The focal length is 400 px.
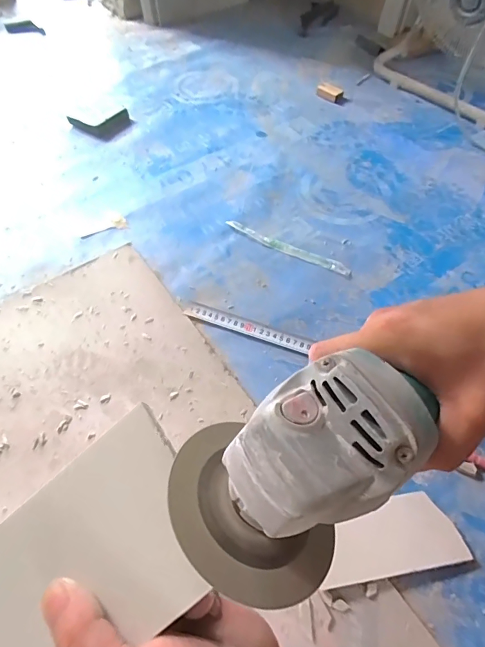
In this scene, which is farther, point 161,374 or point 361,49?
point 361,49

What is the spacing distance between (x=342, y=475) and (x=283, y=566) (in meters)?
0.06

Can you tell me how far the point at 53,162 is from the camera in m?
0.81

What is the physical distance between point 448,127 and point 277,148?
37.8 cm

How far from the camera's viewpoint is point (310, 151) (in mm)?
812

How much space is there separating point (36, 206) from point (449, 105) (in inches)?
35.37

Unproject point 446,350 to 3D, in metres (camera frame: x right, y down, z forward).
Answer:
(0.111, 0.015, 0.219)

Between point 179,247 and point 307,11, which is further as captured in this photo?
point 307,11

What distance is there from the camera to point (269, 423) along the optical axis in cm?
19.0

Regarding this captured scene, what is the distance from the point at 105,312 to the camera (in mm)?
598

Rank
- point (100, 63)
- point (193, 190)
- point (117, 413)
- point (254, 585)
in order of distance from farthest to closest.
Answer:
point (100, 63), point (193, 190), point (117, 413), point (254, 585)

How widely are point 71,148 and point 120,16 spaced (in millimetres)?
642

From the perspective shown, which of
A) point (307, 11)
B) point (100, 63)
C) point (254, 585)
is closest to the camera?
point (254, 585)

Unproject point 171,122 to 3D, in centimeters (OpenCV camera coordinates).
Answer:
(-15.6, -44.2, 88.4)

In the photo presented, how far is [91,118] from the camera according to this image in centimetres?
91.3

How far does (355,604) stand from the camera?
1.300 ft

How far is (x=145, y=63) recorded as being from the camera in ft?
3.35

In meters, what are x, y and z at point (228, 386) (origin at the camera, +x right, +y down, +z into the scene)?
(-0.018, 0.082, 0.526)

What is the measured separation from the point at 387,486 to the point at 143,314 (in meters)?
0.47

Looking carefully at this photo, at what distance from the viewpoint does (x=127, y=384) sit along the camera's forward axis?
534mm

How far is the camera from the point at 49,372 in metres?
0.55

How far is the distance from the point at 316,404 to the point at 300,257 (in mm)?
487

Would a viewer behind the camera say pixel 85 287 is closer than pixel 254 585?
No
